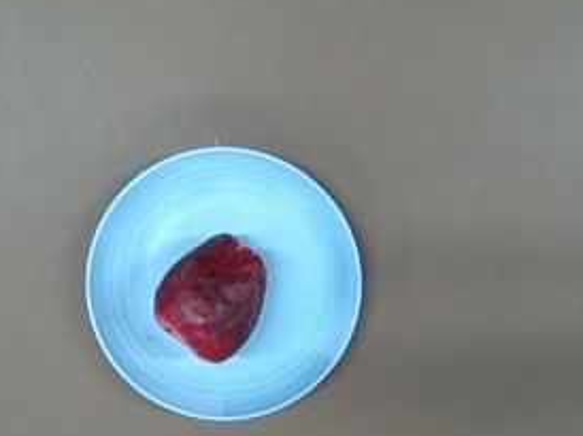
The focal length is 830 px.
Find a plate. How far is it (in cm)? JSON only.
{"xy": [301, 226], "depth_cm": 60.7}
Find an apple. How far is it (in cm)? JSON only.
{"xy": [213, 296], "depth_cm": 53.8}
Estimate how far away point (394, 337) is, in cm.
62.4
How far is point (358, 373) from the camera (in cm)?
62.7
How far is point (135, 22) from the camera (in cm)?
59.8
